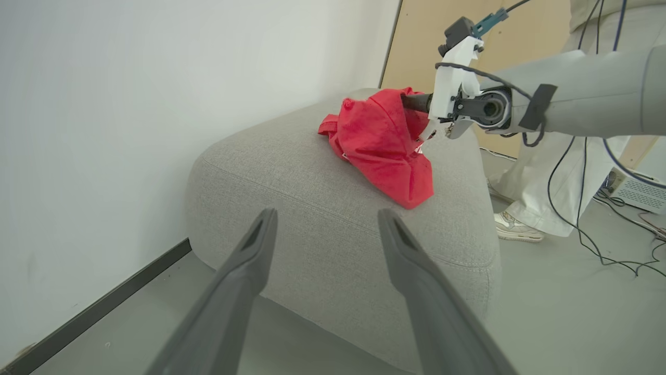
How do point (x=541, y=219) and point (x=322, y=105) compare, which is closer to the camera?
Point (x=322, y=105) sits closer.
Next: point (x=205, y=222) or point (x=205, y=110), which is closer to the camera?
It looks like point (x=205, y=222) is nearer.
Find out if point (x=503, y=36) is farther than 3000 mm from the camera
no
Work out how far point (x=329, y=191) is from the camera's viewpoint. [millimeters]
Maybe 383 mm.
